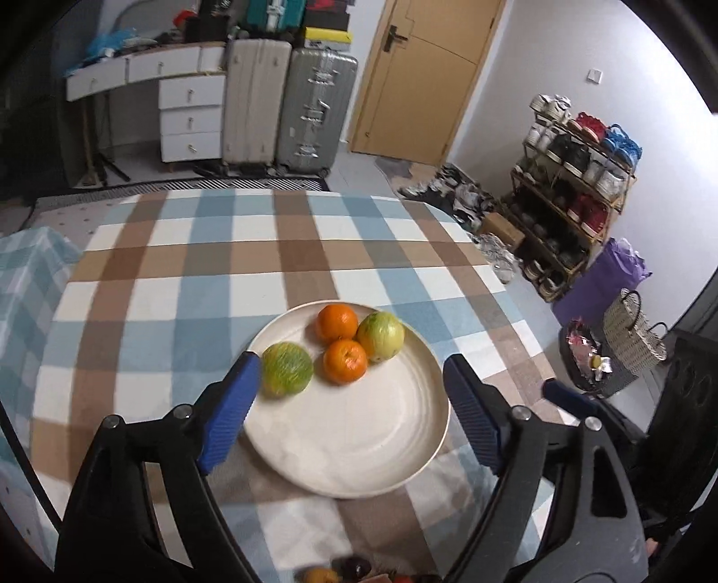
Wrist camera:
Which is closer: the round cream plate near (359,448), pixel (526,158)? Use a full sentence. From the camera's viewpoint, the closer of the round cream plate near (359,448) and pixel (526,158) is the round cream plate near (359,448).
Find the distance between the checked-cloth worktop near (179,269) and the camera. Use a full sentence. The checked-cloth worktop near (179,269) has a depth from the camera of 1 foot.
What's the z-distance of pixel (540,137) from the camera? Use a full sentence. The depth of pixel (540,137) is 4 feet.
